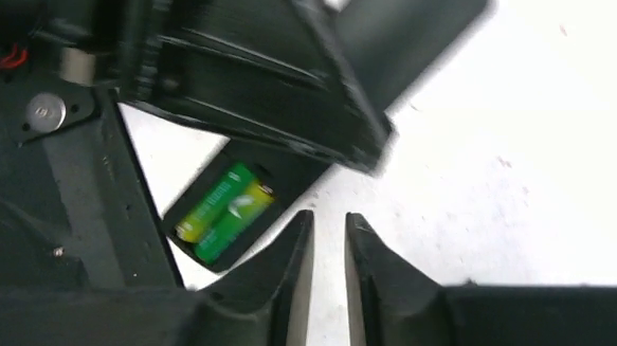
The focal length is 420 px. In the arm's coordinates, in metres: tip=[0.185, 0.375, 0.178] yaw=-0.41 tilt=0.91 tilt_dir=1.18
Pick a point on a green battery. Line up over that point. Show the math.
Green battery: pixel (198, 221)
Where the gripper would land: (335, 202)
Offset right in the image: about -0.053 m
Offset up in the image: about -0.002 m
Image right, in the arm's axes = (cos(yaw), sin(yaw)) = (cos(-0.41), sin(-0.41)) = (0.917, -0.399)
Image up, in the arm's axes = (-sin(yaw), cos(yaw)) = (0.399, 0.917)
Move = offset right * image right + offset up * image up = -0.053 * (0.917, -0.399) + (-0.002) * (0.399, 0.917) = (-0.049, 0.019) m
New position = tip + move = (0.185, 0.375) + (-0.049, 0.019) = (0.136, 0.394) m
Distance to move = sqrt((-0.049)^2 + 0.019^2) = 0.053 m
Lined up already (within 0.02 m)? 0.053 >= 0.02, so no
